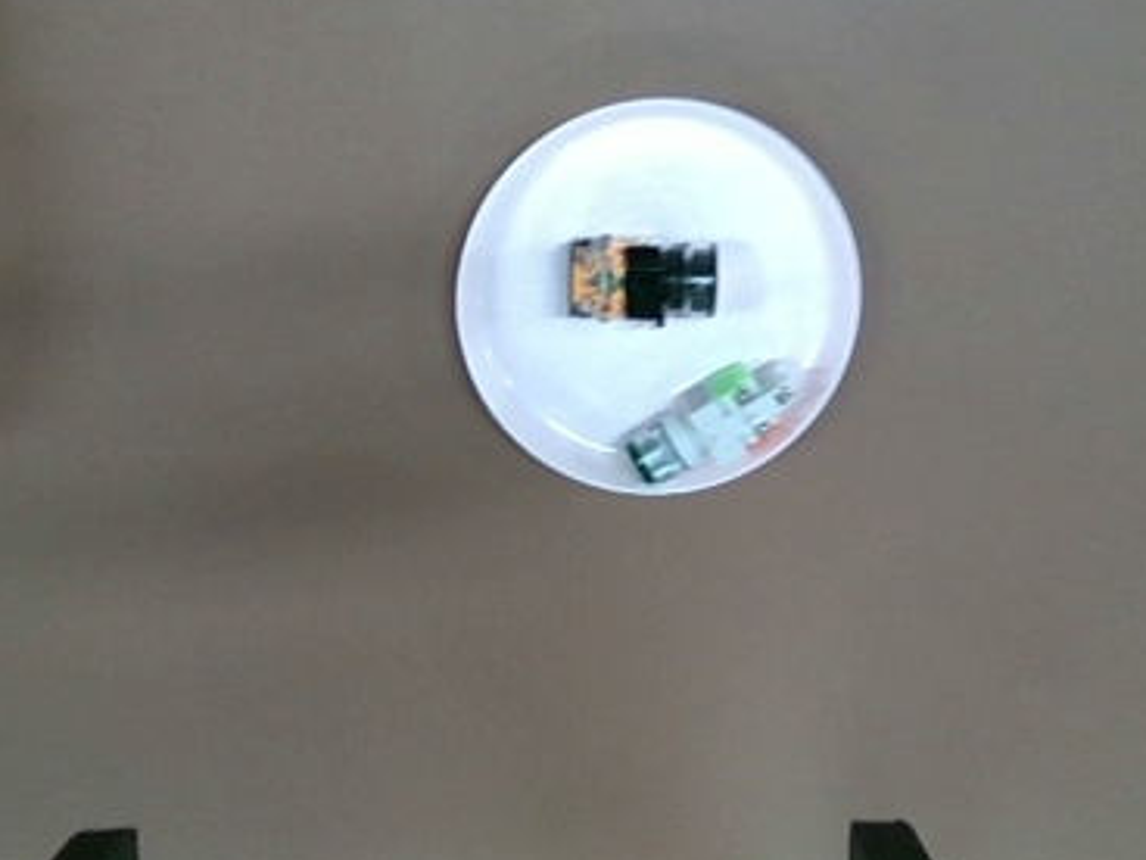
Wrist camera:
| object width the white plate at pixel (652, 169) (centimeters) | 18.5 |
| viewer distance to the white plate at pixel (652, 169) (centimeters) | 55.1 |
